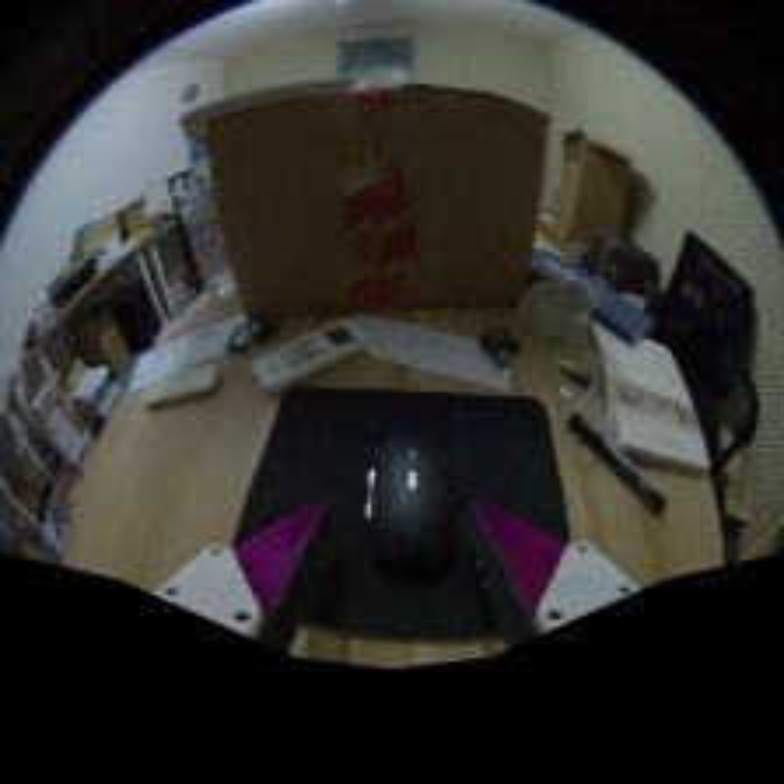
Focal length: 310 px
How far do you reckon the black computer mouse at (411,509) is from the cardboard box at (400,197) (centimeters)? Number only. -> 31.0
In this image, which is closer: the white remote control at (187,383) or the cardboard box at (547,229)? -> white remote control
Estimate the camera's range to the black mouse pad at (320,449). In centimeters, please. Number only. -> 25.2
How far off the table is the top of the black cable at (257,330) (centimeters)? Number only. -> 1.7
